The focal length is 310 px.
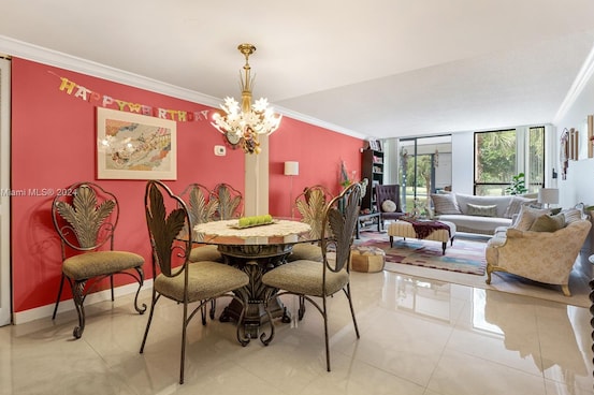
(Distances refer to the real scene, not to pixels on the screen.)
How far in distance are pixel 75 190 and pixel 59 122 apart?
0.59 meters

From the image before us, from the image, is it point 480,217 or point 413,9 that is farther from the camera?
point 480,217

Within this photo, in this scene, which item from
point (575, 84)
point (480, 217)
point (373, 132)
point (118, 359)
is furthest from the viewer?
point (373, 132)

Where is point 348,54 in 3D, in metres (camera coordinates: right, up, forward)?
(0.43, 1.20, 2.58)

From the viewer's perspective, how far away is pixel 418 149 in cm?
846

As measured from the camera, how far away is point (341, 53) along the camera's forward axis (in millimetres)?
2559

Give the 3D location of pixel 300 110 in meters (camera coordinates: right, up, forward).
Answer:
(0.04, 1.45, 5.09)

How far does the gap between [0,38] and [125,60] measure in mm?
824

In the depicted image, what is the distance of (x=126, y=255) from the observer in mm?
2513

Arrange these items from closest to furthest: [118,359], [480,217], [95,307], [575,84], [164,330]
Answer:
[118,359]
[164,330]
[95,307]
[575,84]
[480,217]

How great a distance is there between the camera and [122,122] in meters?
2.93

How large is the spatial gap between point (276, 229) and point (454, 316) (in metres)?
1.63

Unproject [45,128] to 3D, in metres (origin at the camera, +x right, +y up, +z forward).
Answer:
(-2.10, 0.58, 2.46)

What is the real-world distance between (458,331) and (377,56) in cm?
226

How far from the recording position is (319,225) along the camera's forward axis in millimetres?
2850

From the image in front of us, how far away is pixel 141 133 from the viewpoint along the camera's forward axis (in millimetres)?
3071

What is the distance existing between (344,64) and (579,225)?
2.58 m

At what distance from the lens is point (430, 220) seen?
5.21 meters

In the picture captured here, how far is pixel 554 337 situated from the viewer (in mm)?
2254

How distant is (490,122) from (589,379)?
574 centimetres

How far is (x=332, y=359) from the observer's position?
1.94 meters

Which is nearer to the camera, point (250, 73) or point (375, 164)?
point (250, 73)

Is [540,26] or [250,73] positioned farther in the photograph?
[250,73]
